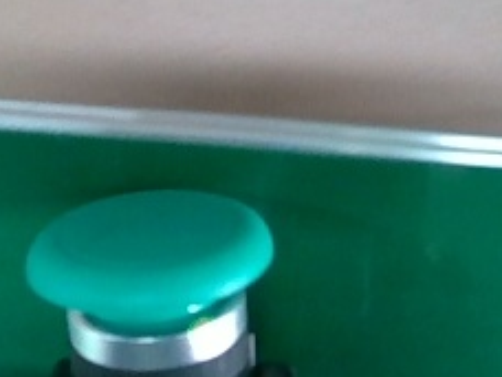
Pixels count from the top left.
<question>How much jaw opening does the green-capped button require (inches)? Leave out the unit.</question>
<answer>1.5</answer>
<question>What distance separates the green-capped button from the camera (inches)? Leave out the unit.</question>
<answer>5.2</answer>
